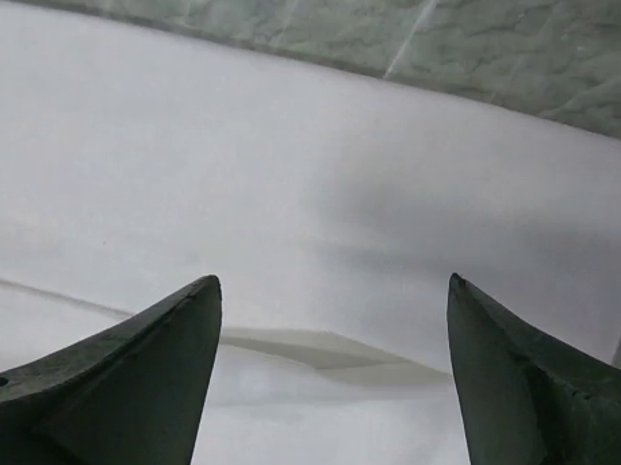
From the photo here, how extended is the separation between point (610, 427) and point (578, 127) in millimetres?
138

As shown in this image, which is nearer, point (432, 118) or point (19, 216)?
point (432, 118)

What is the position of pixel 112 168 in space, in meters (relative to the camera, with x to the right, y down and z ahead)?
(-0.079, -0.026, 0.218)

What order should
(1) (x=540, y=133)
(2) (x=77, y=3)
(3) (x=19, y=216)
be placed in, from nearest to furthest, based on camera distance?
(1) (x=540, y=133)
(2) (x=77, y=3)
(3) (x=19, y=216)

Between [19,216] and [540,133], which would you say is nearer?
[540,133]

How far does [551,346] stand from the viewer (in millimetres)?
91

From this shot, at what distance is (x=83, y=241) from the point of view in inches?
9.27

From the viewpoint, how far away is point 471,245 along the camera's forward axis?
187 mm

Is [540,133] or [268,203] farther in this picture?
[268,203]

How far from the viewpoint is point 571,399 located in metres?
0.07

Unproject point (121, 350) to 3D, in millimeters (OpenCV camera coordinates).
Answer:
(-32, 20, 94)

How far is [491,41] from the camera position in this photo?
164 mm

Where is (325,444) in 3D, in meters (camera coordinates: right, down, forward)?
(0.007, 0.094, 0.236)

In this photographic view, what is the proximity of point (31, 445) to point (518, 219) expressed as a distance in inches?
6.21

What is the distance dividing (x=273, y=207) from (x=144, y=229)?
0.06 metres

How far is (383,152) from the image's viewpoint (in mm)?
185

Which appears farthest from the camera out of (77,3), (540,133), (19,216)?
(19,216)

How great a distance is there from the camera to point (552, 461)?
0.07 meters

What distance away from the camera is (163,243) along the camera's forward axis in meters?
0.23

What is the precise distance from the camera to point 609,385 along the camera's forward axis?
72 millimetres

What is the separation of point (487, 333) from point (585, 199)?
0.317 ft

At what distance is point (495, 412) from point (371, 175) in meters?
0.11
